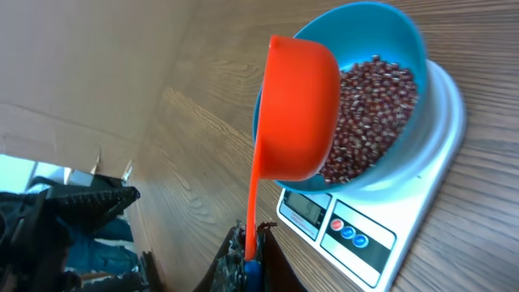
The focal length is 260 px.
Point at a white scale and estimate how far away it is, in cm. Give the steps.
Pixel: (358, 223)
Edge pixels: (321, 255), (462, 96)
Size in pixels = sqrt((462 - 321)^2 + (255 - 96)^2) = 213 px
Physical size: about 19.6 cm
Depth = focal length * physical size / size in pixels = 260 * 19.6 / 213 = 23.9 cm
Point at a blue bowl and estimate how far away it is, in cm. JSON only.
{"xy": [362, 29], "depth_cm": 23.9}
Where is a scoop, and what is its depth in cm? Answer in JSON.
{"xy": [302, 81], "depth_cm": 10.1}
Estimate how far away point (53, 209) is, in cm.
25.1
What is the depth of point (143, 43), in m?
0.831
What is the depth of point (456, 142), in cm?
21.3
